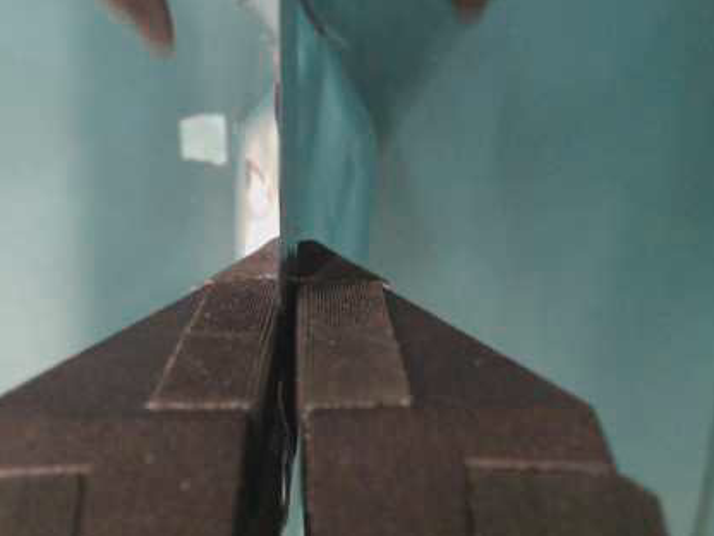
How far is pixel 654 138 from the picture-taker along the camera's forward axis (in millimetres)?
307

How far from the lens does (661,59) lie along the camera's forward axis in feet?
0.981

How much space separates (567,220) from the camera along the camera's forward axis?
0.313 metres

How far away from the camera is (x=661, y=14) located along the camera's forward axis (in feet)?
0.966

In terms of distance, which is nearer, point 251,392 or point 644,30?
point 251,392

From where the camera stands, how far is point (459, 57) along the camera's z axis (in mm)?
292

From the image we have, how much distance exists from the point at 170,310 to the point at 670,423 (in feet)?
0.826

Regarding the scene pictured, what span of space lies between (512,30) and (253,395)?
0.690ft

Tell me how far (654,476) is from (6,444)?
0.956 ft

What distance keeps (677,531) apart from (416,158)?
0.490ft

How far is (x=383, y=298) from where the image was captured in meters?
0.123

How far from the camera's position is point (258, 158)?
0.297 m

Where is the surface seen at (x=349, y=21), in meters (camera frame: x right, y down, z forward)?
(-0.002, -0.063, 0.286)

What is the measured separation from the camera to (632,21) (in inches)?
11.59

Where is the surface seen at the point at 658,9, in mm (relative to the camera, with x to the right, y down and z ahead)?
(79, -68, 294)

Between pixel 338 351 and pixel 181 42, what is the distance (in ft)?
0.633

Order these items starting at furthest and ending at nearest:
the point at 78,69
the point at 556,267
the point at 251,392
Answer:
the point at 556,267
the point at 78,69
the point at 251,392

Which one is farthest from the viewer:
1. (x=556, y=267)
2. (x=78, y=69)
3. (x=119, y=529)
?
(x=556, y=267)

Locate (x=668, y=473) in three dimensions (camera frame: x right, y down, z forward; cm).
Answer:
(9.5, 6.2, 34.7)

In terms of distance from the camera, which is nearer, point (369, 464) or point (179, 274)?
point (369, 464)

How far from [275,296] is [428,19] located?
17.8 centimetres

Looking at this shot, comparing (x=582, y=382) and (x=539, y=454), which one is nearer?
(x=539, y=454)

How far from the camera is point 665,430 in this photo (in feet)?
1.120
